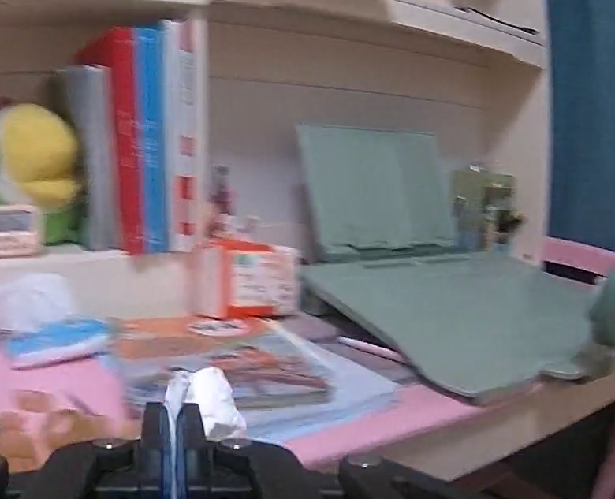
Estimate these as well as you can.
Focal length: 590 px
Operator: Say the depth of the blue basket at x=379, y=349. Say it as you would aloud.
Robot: Blue basket not found
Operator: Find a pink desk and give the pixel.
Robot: x=350, y=437
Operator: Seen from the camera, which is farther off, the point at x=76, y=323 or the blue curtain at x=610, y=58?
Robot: The blue curtain at x=610, y=58
